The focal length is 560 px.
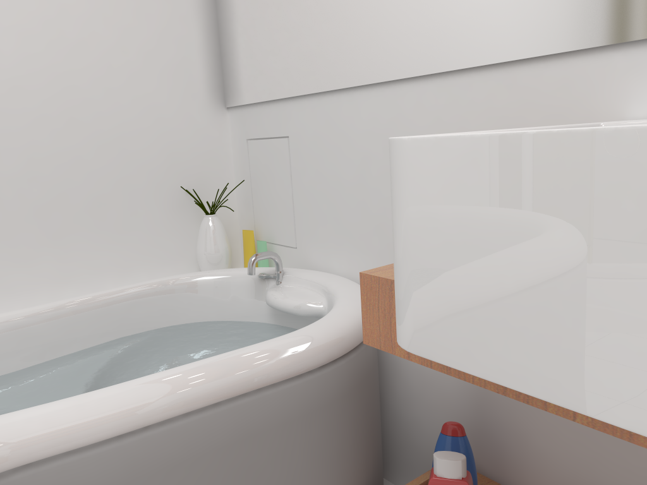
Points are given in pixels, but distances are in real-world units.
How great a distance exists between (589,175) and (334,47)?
1.10 m

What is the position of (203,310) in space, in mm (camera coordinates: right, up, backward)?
(-339, -192, -1588)

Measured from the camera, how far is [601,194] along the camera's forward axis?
393mm

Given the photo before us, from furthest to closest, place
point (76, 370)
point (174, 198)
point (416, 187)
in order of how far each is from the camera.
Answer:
point (174, 198), point (76, 370), point (416, 187)

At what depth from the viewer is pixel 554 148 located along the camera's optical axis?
1.36 ft

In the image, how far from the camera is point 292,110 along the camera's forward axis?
1586mm

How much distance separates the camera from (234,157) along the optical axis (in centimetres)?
189

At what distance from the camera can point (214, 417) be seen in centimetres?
92

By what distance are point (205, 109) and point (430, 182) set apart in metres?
1.44

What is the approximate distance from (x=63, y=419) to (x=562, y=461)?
0.90 metres

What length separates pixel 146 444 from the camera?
862mm

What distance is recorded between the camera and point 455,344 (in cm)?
52

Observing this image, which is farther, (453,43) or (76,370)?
(76,370)

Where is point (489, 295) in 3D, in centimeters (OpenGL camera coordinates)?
(14, -5, -48)

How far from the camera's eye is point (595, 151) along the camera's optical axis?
15.4 inches

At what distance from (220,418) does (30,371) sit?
2.08 feet

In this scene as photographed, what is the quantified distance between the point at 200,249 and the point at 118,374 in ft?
1.91

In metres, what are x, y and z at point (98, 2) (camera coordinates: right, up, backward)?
(-0.64, 0.68, -1.59)

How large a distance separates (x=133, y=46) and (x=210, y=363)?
112 centimetres

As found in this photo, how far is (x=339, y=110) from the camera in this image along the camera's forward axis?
4.69 feet

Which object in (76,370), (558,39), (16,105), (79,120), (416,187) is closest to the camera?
(416,187)

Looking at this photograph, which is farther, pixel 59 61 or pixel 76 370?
pixel 59 61
